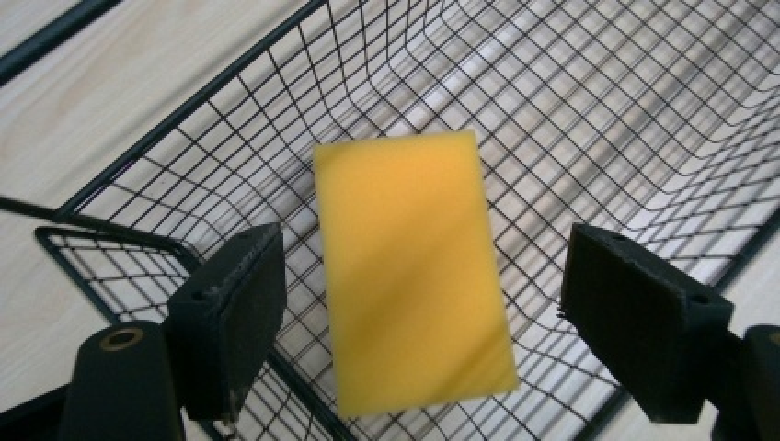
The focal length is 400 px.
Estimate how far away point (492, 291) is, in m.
0.15
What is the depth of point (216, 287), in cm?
6.7
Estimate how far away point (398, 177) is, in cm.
16.1
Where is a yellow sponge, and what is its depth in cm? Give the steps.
Position in the image: (414, 271)
Opposite edges: (396, 139), (429, 405)
Size in pixels = √((429 − 396)² + (405 − 139)²) = 268 px
Physical size ≈ 10.4 cm
Depth = focal length × physical size / size in pixels = 400 × 10.4 / 268 = 15.5 cm
